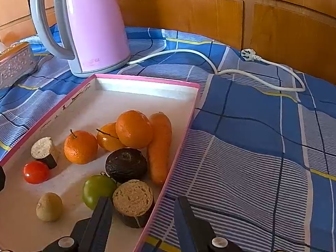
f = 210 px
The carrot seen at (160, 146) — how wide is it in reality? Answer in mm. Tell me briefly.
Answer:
In reality, the carrot seen at (160, 146) is 24 millimeters wide.
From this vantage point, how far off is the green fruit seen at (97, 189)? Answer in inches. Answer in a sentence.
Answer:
In camera coordinates, the green fruit seen at (97, 189) has a depth of 7.0 inches.
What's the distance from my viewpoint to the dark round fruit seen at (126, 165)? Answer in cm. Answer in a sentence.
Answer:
Along the camera's viewing axis, the dark round fruit seen at (126, 165) is 20.4 centimeters out.
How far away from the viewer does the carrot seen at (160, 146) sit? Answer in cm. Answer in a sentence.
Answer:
From the lens, the carrot seen at (160, 146) is about 21.5 centimeters away.
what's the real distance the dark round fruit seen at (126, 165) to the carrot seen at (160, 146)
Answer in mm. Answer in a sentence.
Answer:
The direct distance between the dark round fruit seen at (126, 165) and the carrot seen at (160, 146) works out to 40 millimeters.
